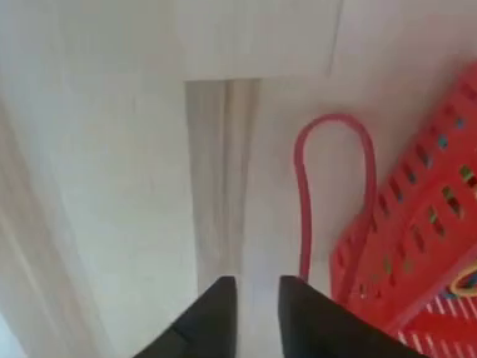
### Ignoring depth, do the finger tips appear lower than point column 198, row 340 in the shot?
no

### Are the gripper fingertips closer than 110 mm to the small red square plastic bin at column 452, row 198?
yes

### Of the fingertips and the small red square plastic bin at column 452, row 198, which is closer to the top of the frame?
the small red square plastic bin at column 452, row 198

